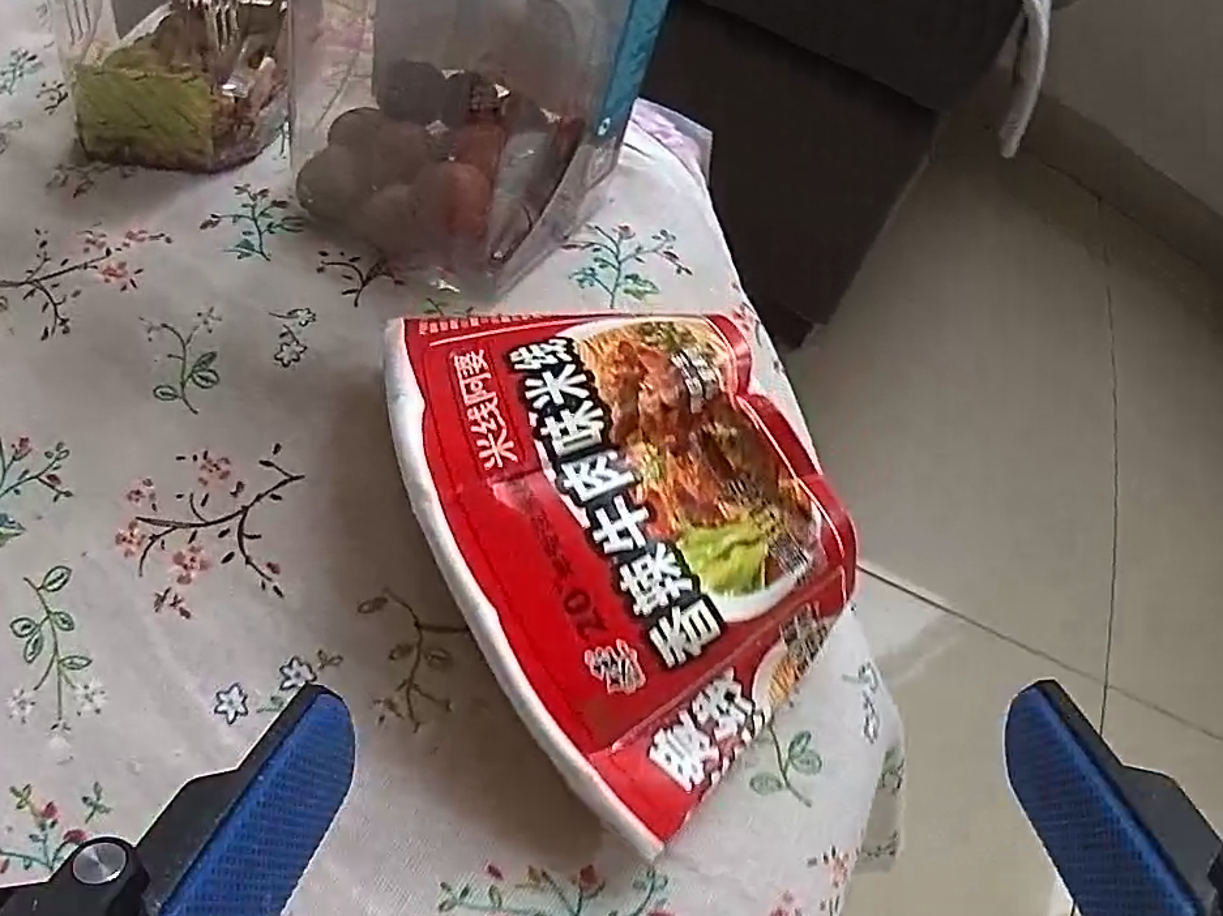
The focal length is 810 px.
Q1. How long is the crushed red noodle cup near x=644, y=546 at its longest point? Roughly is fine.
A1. roughly 12 cm

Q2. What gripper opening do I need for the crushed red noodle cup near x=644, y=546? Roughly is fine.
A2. roughly 8 cm

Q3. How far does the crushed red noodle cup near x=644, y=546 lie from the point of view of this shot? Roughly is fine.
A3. roughly 17 cm

